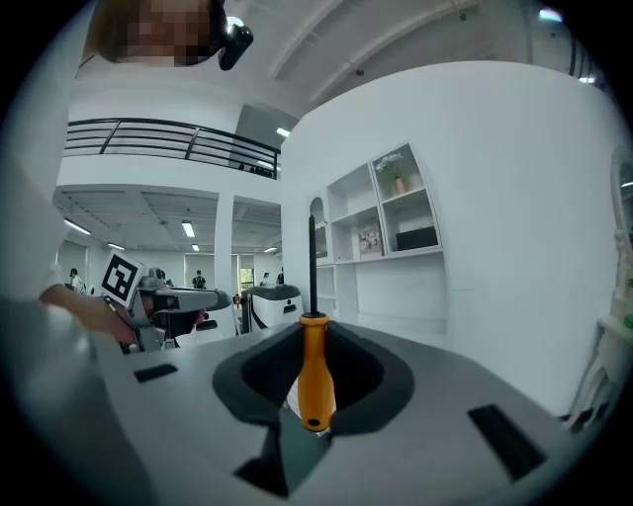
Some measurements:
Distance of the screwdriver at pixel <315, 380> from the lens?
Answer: roughly 9.6 centimetres
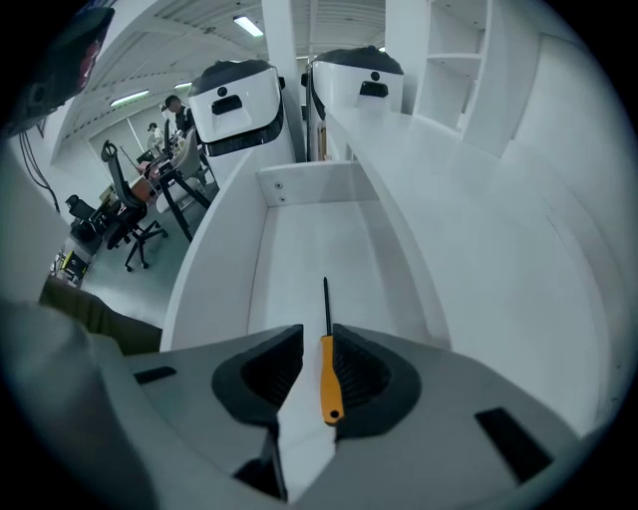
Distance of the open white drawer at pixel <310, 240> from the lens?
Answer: roughly 25.0 centimetres
